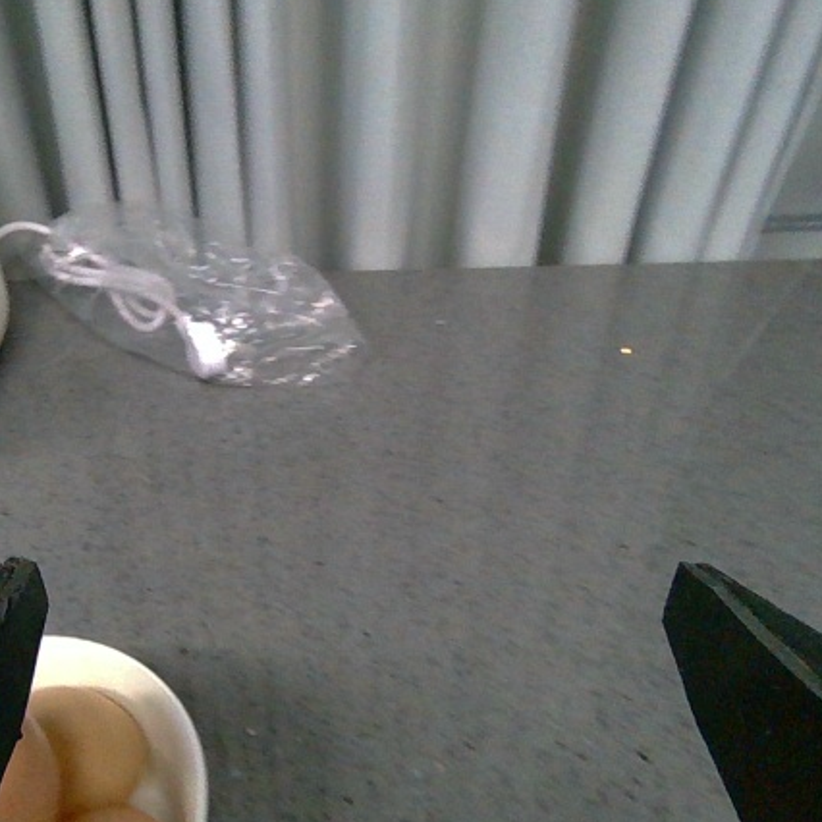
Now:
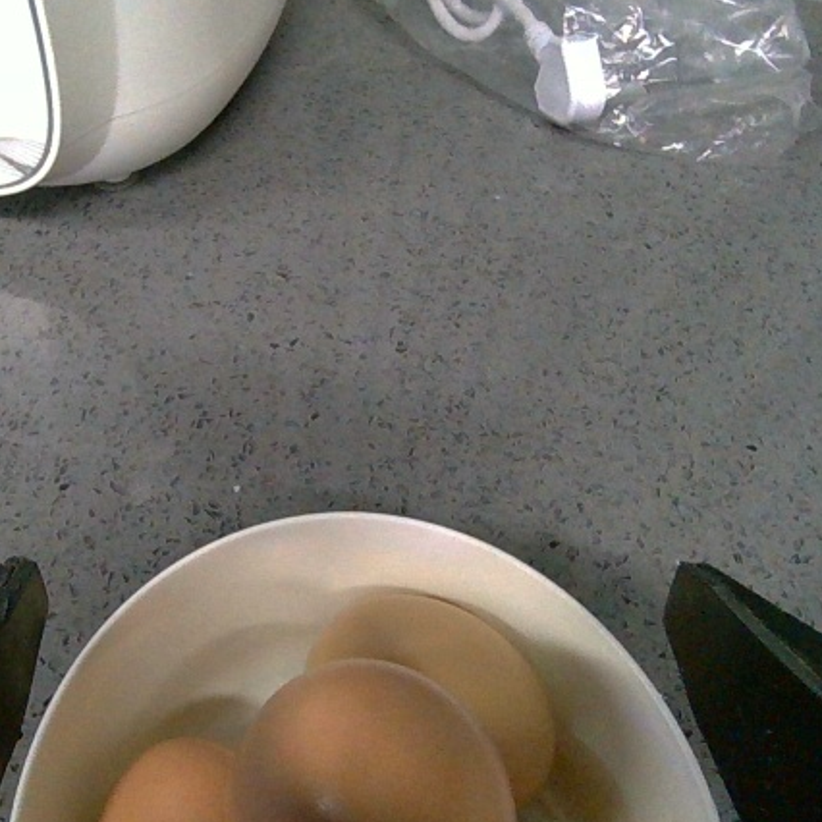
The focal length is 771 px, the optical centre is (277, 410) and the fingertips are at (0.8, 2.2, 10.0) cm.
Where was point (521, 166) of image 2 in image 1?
[179, 410]
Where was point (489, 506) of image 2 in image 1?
[141, 637]
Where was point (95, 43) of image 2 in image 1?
out of view
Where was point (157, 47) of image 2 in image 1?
out of view
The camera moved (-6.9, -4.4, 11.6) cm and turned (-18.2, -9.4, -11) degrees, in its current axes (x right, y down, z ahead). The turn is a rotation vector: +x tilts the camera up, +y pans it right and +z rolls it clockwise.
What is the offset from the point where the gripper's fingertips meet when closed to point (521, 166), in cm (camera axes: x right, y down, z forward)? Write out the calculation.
In image 1: (179, 410)
Lens distortion: small
Corrected for the turn = (179, 410) rotated by (18.2, 9.4, 11) degrees = (331, 151)
Parallax in x = 331 - 521 = -190 px
Pixels from centre = 331 - 277 = 54 px
Depth = (focal length · move right - pixels from centre · move ahead) / parallax = (771 · (-6.9) - 54 · 11.6) / (-190) = (-5319.9 - 626.4) / (-190) = -5946.3 / (-190) = 31.3 cm
Right of the camera = (x - centre x) · depth / focal length = (521 - 277) · 31.3 / 771 = 9.9 cm
Down from the camera = (y - centre y) · depth / focal length = (166 - 410) · 31.3 / 771 = -9.9 cm
Offset = (right, down, depth) - fingertips = (9.9, -9.9, 31.3) - (0.8, 2.2, 10.0) = (9.1, -12.1, 21.3) cm
Is that point where the fingertips would close? no
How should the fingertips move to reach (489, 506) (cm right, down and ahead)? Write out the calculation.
In image 1: (141, 637)
Lens distortion: small
Corrected for the turn = (141, 637) rotated by (18.2, 9.4, 11) degrees = (256, 369)
Parallax in x = 256 - 489 = -233 px
Pixels from centre = 256 - 277 = -21 px
Depth = (focal length · move right - pixels from centre · move ahead) / parallax = (771 · (-6.9) - (-21) · 11.6) / (-233) = (-5319.9 - (-243.6)) / (-233) = -5076.3 / (-233) = 21.8 cm
Right of the camera = (x - centre x) · depth / focal length = (489 - 277) · 21.8 / 771 = 6.0 cm
Down from the camera = (y - centre y) · depth / focal length = (506 - 410) · 21.8 / 771 = 2.7 cm
Offset = (right, down, depth) - fingertips = (6.0, 2.7, 21.8) - (0.8, 2.2, 10.0) = (5.2, 0.5, 11.8) cm
Is that point where the fingertips would close? no
